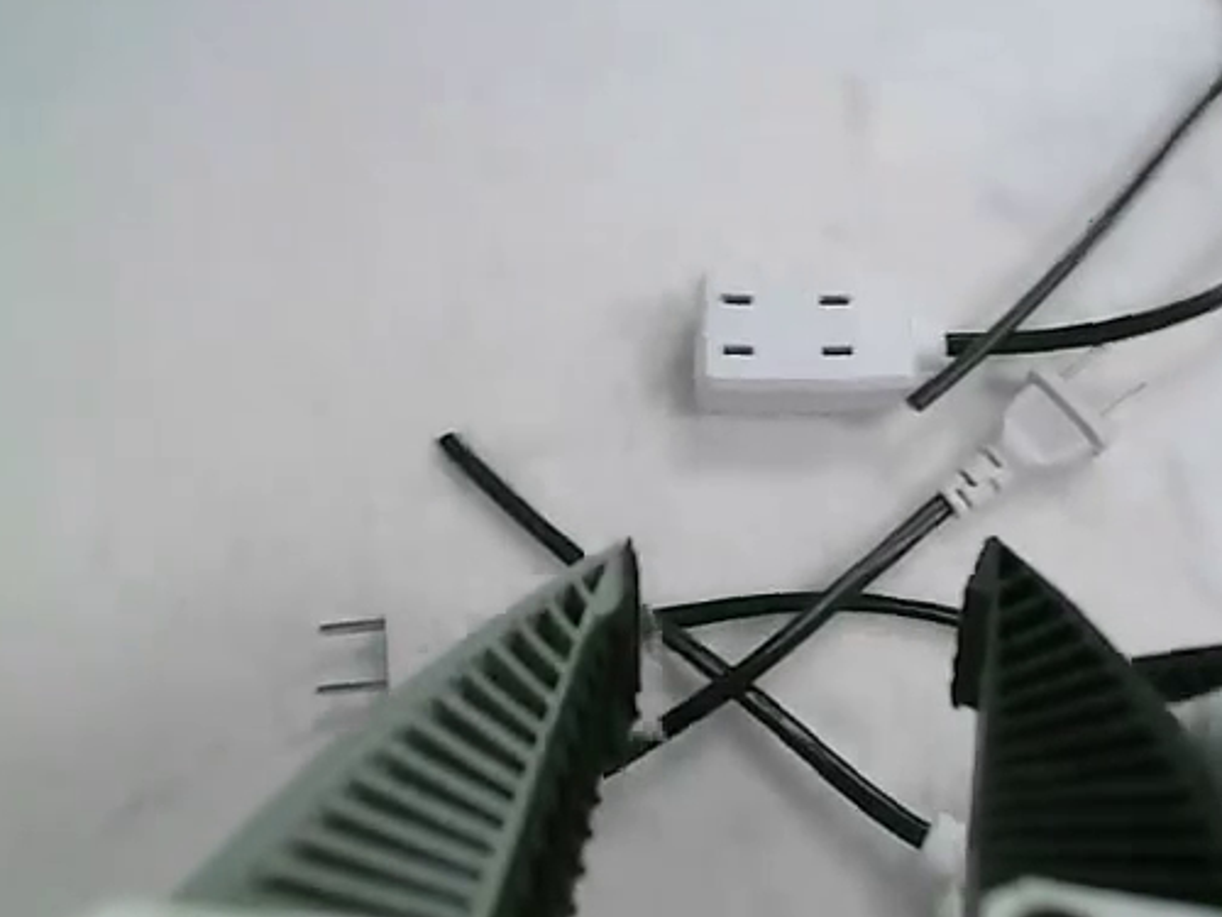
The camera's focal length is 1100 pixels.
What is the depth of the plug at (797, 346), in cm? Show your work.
Actual span ≈ 6.0 cm
Edges: (697, 344), (942, 350)
Span in the image = √((942 − 697)² + (350 − 344)²) = 245 px
Depth = focal length × actual span ÷ span in the image = 1100 × 6.0 ÷ 245 = 26.9 cm
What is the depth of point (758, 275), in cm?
27.7
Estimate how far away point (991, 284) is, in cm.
27.4
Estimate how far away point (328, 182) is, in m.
0.291
